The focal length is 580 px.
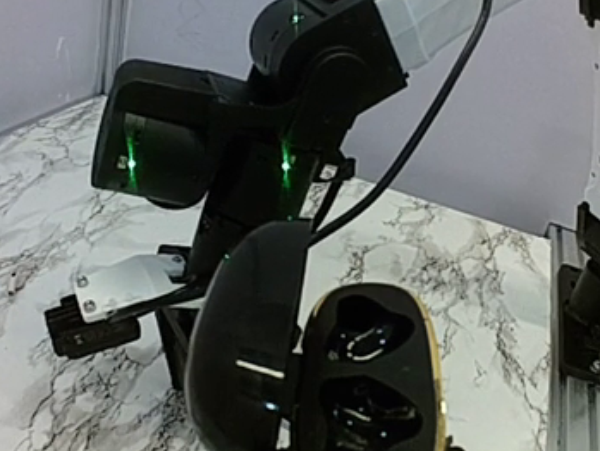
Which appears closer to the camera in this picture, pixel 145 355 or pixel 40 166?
pixel 145 355

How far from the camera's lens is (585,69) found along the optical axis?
643mm

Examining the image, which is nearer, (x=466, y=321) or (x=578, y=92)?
(x=466, y=321)

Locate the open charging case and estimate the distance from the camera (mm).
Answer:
(356,410), 84 mm

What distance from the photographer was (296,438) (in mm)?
79

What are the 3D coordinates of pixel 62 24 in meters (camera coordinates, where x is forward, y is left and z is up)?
(0.778, 0.358, 0.286)

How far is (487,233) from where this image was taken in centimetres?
69.4

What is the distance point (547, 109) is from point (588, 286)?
0.266 meters

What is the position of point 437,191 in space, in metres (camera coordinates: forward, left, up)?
(0.793, -0.192, 0.046)

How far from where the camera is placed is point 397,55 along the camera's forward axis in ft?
0.949

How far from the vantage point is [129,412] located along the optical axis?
0.389 meters

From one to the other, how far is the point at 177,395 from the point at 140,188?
0.614ft

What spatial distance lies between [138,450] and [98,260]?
21.5 centimetres

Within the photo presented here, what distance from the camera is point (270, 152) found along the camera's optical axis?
0.998 ft

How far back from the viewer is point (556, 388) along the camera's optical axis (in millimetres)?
470

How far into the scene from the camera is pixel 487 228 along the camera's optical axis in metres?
0.705

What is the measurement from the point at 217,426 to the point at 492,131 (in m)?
0.710

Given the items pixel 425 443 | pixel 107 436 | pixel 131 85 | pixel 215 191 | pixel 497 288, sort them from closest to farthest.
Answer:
pixel 425 443 < pixel 131 85 < pixel 215 191 < pixel 107 436 < pixel 497 288
